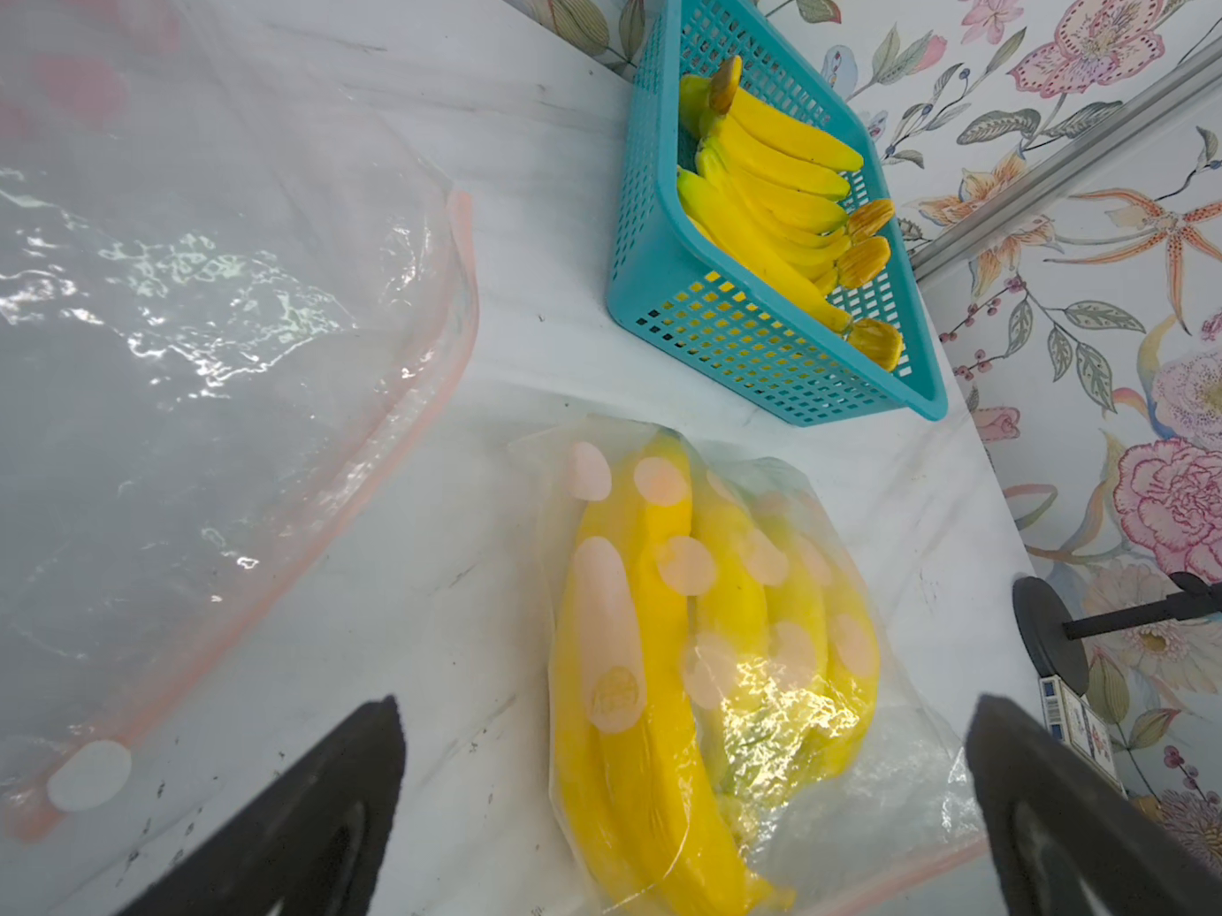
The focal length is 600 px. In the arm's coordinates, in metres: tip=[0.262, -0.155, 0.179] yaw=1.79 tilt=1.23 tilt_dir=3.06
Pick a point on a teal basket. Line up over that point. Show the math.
Teal basket: pixel (682, 295)
Spot straight below the gripper: (360, 811)
Gap right in the image ≈ 0.081 m
Gap up in the image ≈ 0.230 m
Image right, in the arm's axes = (cos(yaw), sin(yaw)) = (cos(1.79), sin(1.79)) = (-0.217, 0.976)
Image up, in the arm's axes = (-sin(yaw), cos(yaw)) = (-0.976, -0.217)
Move = gap right × image right + gap up × image up = 0.081 × (-0.217, 0.976) + 0.230 × (-0.976, -0.217) = (-0.242, 0.029) m
Goal = tip + move = (0.262, -0.155) + (-0.242, 0.029) = (0.020, -0.126) m
Length of the move = √((-0.242)² + 0.029²) = 0.244 m
Lined up already (within 0.02 m)? 0.244 ≥ 0.02, so no
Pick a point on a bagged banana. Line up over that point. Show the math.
Bagged banana: pixel (759, 778)
Spot straight below the gripper: (360, 811)
Gap right in the image ≈ 0.115 m
Gap up in the image ≈ 0.010 m
Image right, in the arm's axes = (cos(yaw), sin(yaw)) = (cos(1.79), sin(1.79)) = (-0.217, 0.976)
Image up, in the arm's axes = (-sin(yaw), cos(yaw)) = (-0.976, -0.217)
Move = gap right × image right + gap up × image up = 0.115 × (-0.217, 0.976) + 0.010 × (-0.976, -0.217) = (-0.035, 0.110) m
Goal = tip + move = (0.262, -0.155) + (-0.035, 0.110) = (0.227, -0.045) m
Length of the move = √((-0.035)² + 0.110²) = 0.115 m
Lined up already (within 0.02 m)? 0.115 ≥ 0.02, so no
